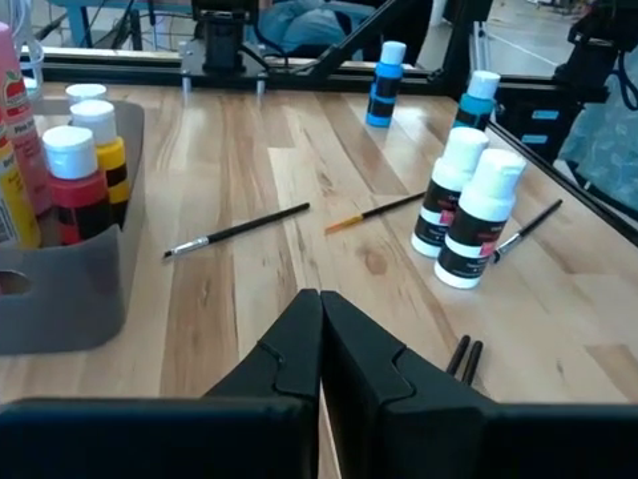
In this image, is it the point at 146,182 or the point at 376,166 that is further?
the point at 376,166

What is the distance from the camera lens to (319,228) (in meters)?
0.370

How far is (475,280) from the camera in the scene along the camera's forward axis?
325 mm

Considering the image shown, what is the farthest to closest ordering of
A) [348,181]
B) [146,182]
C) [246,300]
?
1. [348,181]
2. [146,182]
3. [246,300]

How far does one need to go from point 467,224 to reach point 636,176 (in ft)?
7.226

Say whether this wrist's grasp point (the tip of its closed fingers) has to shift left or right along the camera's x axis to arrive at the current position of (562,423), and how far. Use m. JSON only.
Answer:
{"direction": "right", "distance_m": 0.020}

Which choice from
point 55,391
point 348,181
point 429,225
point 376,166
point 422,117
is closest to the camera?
point 55,391

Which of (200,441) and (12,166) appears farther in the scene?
(12,166)

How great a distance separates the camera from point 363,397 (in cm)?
6.7

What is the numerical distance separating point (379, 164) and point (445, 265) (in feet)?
0.638

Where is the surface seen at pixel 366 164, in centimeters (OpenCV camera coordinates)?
(5.1, -8.3, 48.3)

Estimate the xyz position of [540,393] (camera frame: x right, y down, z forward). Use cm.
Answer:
(12.9, 9.0, 26.2)

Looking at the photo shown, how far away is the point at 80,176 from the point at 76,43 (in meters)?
1.593

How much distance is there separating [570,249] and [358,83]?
414 mm

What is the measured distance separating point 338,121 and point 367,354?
0.534 meters

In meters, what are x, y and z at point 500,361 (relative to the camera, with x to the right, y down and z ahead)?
(0.113, 0.076, 0.278)

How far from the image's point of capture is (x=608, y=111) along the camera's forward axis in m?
2.129

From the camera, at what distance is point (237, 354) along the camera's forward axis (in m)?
0.253

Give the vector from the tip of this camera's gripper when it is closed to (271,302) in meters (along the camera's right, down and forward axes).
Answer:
(-0.033, 0.023, 0.181)

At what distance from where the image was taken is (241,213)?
0.374 meters

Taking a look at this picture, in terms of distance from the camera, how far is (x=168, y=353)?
246mm

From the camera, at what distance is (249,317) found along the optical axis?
0.913ft

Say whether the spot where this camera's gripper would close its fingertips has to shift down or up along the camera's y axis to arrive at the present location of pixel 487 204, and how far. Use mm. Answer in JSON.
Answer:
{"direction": "up", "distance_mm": 43}

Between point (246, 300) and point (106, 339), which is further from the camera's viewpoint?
point (246, 300)

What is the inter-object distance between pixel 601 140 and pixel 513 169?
230.2cm

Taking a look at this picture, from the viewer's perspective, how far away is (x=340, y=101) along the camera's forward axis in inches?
25.28

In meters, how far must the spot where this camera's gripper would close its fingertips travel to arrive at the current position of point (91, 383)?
0.178
